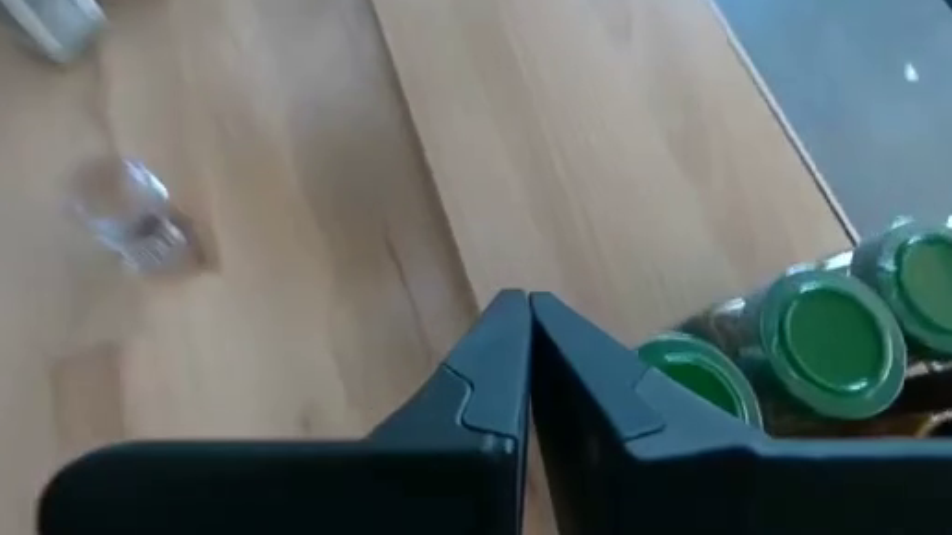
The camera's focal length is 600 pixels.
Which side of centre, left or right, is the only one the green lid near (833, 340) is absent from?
left
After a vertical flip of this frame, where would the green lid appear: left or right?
right
